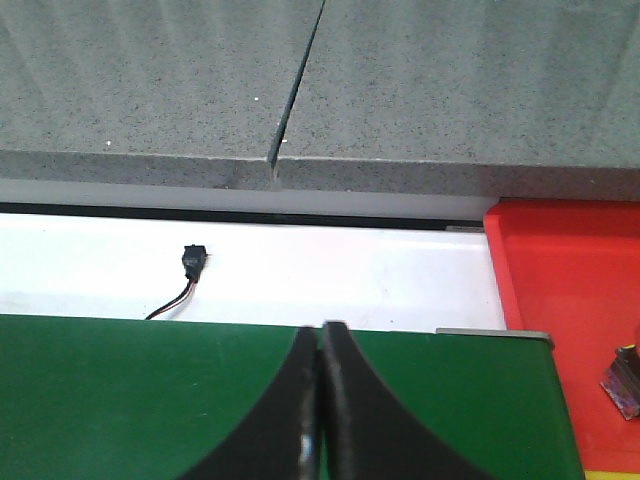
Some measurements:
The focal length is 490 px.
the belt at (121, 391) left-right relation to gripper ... left
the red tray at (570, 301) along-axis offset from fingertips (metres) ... 0.297
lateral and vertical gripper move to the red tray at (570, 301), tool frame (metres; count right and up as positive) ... (0.222, -0.146)
